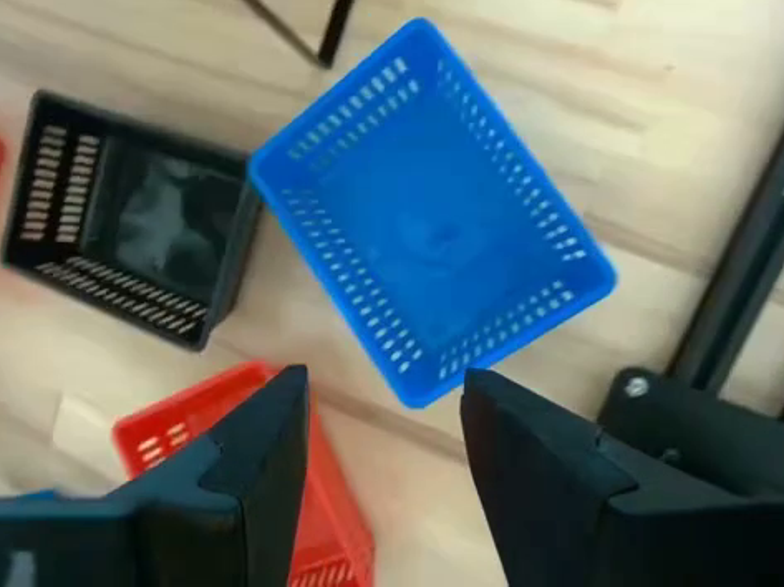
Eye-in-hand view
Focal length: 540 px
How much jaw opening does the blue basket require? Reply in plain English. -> Maybe 11.7 cm.
